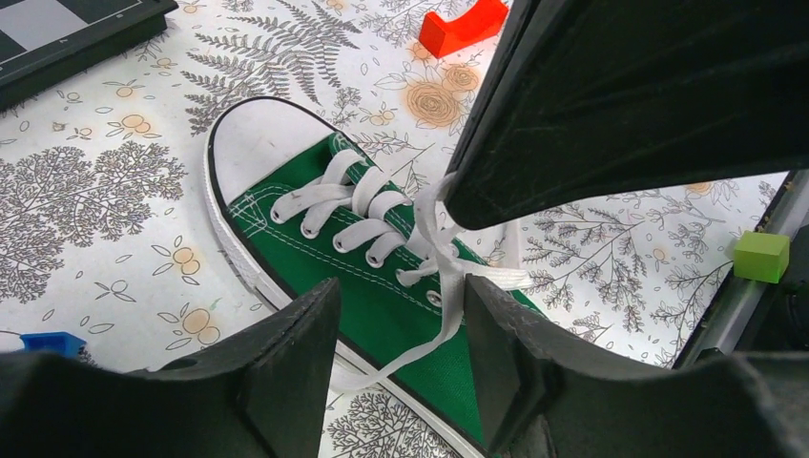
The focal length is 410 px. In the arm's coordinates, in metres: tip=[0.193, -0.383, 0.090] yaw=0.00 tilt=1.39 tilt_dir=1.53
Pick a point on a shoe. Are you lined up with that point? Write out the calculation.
Shoe: at (316, 219)
Spot straight below the gripper: (400, 284)
Error right in the image ≈ -0.034 m
Error up in the image ≈ 0.039 m
Image right, in the arm's axes = (cos(yaw), sin(yaw)) = (cos(0.00), sin(0.00)) = (1.000, 0.000)
Image up, in the arm's axes = (-sin(yaw), cos(yaw)) = (0.000, 1.000)
Move = error right · image right + error up · image up = -0.034 · (1.000, 0.000) + 0.039 · (0.000, 1.000) = (-0.034, 0.039) m
New position = tip + move = (0.193, -0.383) + (-0.034, 0.039) = (0.159, -0.344) m
Distance to move = √((-0.034)² + 0.039²) = 0.052 m
Lined up (within 0.02 m)? 0.052 ≥ 0.02, so no
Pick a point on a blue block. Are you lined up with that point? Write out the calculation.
Blue block: at (60, 341)
Spot straight below the gripper: (400, 284)
Error right in the image ≈ -0.133 m
Error up in the image ≈ -0.014 m
Image right, in the arm's axes = (cos(yaw), sin(yaw)) = (cos(0.00), sin(0.00)) = (1.000, 0.000)
Image up, in the arm's axes = (-sin(yaw), cos(yaw)) = (0.000, 1.000)
Move = error right · image right + error up · image up = -0.133 · (1.000, 0.000) + (-0.014) · (0.000, 1.000) = (-0.133, -0.014) m
New position = tip + move = (0.193, -0.383) + (-0.133, -0.014) = (0.060, -0.397) m
Distance to move = √((-0.133)² + (-0.014)²) = 0.134 m
Lined up (within 0.02 m)? 0.134 ≥ 0.02, so no
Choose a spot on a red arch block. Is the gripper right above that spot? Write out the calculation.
Red arch block: at (445, 37)
Spot straight below the gripper: (400, 284)
Error right in the image ≈ 0.043 m
Error up in the image ≈ 0.230 m
Image right, in the arm's axes = (cos(yaw), sin(yaw)) = (cos(0.00), sin(0.00)) = (1.000, 0.000)
Image up, in the arm's axes = (-sin(yaw), cos(yaw)) = (0.000, 1.000)
Move = error right · image right + error up · image up = 0.043 · (1.000, 0.000) + 0.230 · (0.000, 1.000) = (0.043, 0.230) m
New position = tip + move = (0.193, -0.383) + (0.043, 0.230) = (0.236, -0.153) m
Distance to move = √(0.043² + 0.230²) = 0.234 m
Lined up (within 0.02 m)? 0.234 ≥ 0.02, so no
